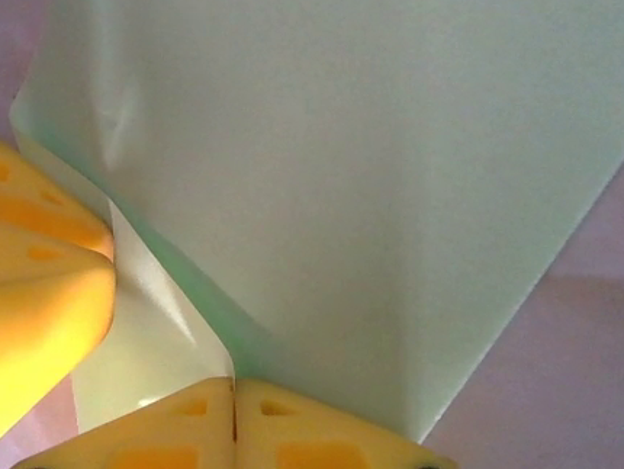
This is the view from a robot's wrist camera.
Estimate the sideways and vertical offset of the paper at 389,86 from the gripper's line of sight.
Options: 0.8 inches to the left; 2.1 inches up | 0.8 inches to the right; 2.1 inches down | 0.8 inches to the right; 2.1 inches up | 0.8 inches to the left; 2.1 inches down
0.8 inches to the right; 2.1 inches up
